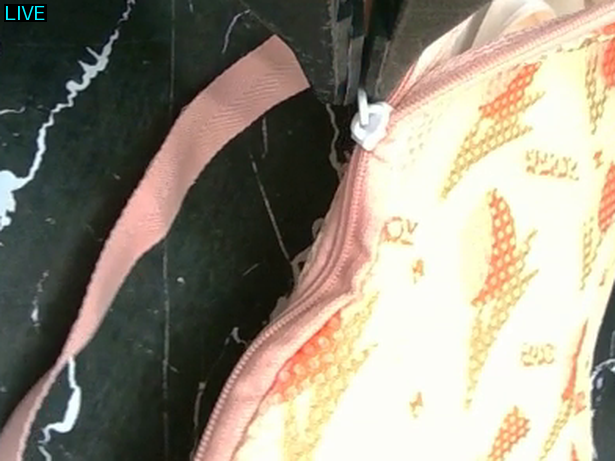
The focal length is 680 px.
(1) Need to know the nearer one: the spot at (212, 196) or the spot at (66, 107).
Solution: the spot at (66, 107)
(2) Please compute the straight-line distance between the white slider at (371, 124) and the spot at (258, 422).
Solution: 7.1 cm
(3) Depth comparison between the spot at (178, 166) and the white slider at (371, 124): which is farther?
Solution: the spot at (178, 166)
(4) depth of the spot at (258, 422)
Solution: 15.6 cm
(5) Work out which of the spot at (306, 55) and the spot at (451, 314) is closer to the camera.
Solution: the spot at (306, 55)
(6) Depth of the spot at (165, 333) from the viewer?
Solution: 17.7 cm
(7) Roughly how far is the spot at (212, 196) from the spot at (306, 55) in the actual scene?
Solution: 8.2 cm
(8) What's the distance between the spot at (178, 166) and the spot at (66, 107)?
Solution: 3.2 cm
